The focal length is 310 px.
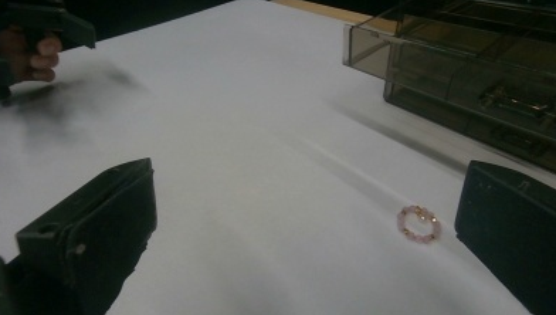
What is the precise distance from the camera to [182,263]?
19.0 cm

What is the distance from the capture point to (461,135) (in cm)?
26.3

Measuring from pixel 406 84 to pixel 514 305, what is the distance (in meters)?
0.135

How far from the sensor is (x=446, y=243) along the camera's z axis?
0.618 ft

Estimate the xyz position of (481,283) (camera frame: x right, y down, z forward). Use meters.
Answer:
(0.111, 0.068, 0.169)

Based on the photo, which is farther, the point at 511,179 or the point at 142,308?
the point at 142,308

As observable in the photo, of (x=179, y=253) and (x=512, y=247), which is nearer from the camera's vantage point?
(x=512, y=247)

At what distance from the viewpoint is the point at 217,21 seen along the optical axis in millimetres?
533

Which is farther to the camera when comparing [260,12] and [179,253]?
[260,12]

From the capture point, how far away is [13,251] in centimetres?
20.5

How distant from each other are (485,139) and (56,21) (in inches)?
16.57

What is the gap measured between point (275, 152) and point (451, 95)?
5.36 inches

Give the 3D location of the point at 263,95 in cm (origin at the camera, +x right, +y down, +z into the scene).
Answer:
(-1.6, -6.7, 33.4)

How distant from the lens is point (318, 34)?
0.455 metres

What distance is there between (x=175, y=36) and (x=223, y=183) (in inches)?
14.13

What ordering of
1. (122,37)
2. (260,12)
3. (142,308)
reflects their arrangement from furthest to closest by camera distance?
(260,12) → (122,37) → (142,308)

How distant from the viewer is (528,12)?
0.200 metres

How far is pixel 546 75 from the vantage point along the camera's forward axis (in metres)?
0.142

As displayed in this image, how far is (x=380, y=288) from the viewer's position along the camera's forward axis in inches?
6.71

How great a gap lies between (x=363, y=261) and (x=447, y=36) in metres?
0.181

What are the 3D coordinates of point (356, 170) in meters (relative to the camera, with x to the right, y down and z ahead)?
(0.061, 0.010, 0.240)

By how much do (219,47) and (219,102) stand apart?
0.508 feet

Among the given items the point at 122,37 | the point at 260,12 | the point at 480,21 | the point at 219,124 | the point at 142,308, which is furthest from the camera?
the point at 260,12
